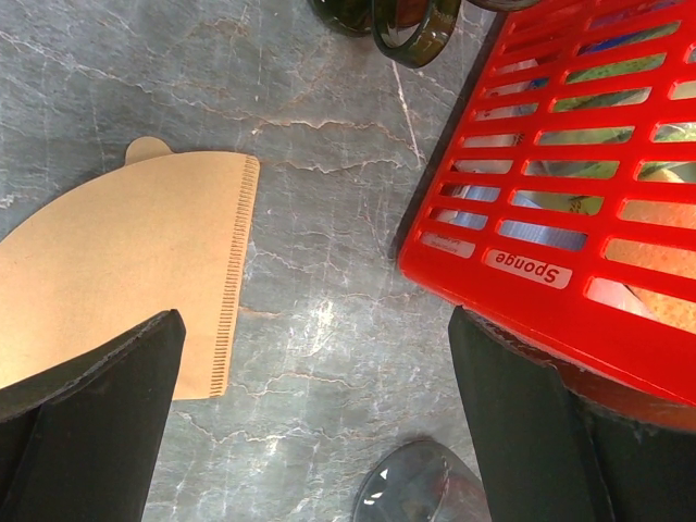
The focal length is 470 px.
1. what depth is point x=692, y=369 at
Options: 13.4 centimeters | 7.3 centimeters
13.4 centimeters
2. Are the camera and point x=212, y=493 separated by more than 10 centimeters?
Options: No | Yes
Yes
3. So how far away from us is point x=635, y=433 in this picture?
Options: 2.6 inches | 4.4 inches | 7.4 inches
2.6 inches
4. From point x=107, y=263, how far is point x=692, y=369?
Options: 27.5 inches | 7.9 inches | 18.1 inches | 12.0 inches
7.9 inches
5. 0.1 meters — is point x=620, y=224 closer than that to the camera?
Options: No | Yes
No
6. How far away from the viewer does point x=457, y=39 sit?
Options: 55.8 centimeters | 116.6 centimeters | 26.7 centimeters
26.7 centimeters
